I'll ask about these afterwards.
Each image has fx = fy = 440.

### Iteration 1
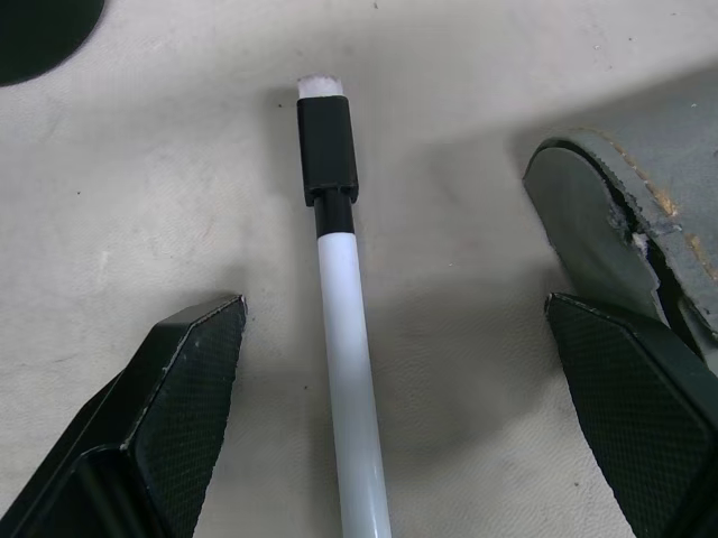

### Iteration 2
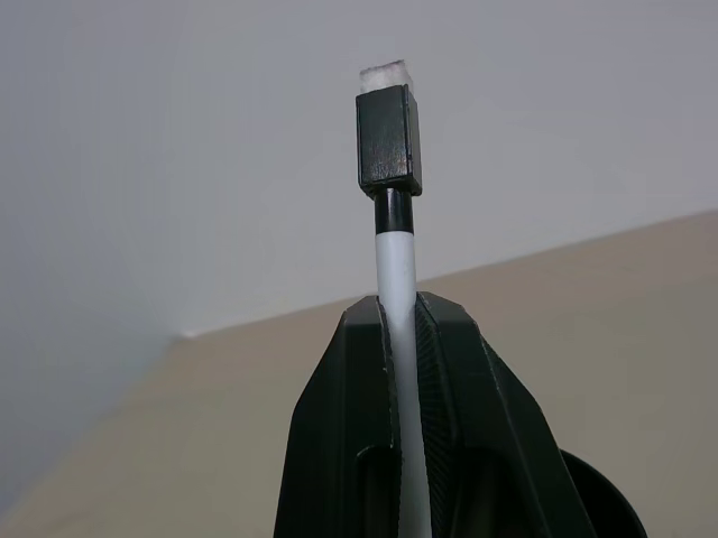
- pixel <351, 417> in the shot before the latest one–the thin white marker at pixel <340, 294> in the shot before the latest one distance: 2.6 centimetres
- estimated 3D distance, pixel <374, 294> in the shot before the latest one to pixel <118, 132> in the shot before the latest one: 8.2 centimetres
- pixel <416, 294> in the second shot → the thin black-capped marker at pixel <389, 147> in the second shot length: 3.5 centimetres
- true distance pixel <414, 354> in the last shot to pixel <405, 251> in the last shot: 2.3 centimetres
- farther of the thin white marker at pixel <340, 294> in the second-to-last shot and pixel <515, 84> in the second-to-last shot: pixel <515, 84> in the second-to-last shot
